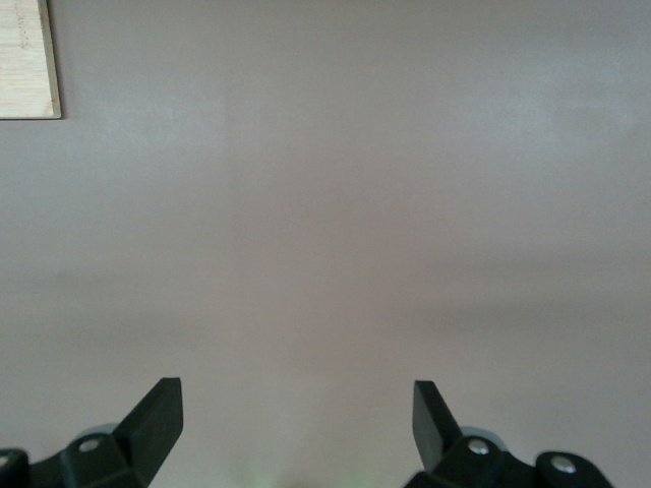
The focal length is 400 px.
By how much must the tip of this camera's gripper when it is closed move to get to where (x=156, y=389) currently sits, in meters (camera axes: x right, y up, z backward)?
(-0.049, 0.010, 0.028)

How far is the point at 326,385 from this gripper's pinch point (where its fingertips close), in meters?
0.50

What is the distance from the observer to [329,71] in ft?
1.78

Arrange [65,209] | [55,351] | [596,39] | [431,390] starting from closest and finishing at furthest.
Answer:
1. [431,390]
2. [596,39]
3. [65,209]
4. [55,351]

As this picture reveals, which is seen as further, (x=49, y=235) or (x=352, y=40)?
(x=49, y=235)

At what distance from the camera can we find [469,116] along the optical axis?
21.72 inches

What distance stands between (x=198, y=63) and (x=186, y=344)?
0.42 metres

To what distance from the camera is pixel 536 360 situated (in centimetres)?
61.9

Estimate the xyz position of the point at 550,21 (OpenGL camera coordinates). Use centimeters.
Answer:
(30.1, 30.3, -52.7)

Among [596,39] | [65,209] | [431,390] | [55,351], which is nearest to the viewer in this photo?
[431,390]

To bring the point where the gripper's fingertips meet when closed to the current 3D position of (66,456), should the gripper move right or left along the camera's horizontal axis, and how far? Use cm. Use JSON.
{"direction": "left", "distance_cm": 5.6}

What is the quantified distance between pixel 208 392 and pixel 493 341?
1.524 feet

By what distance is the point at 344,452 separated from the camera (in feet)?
2.15

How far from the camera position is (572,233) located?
58.0cm

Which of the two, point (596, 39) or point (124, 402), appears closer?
point (596, 39)

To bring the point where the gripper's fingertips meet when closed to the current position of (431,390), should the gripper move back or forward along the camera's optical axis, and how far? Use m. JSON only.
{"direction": "back", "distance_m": 0.028}

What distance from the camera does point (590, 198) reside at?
1.870 ft

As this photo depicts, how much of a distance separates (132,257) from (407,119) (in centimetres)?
45.7

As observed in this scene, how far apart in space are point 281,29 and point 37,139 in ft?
1.27

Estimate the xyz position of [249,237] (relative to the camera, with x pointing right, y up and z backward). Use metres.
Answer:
(-0.117, 0.012, -0.589)

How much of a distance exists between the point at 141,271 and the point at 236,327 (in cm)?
16.8

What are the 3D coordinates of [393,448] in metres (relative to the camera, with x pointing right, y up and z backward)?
(0.109, -0.339, -0.652)

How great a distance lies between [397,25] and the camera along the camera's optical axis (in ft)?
1.74

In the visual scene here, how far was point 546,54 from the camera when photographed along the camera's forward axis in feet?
1.75

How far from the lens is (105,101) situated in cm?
55.6

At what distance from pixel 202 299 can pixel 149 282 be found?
0.09 meters

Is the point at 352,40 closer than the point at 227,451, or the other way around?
the point at 352,40
